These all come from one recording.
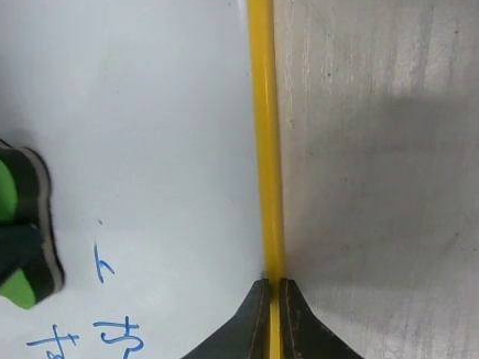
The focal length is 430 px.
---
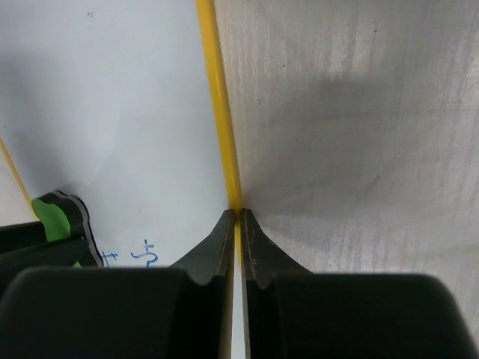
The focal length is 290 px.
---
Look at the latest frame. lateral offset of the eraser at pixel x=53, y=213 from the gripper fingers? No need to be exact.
It comes to 13 cm to the left.

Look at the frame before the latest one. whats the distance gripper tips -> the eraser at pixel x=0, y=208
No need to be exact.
12 cm away.

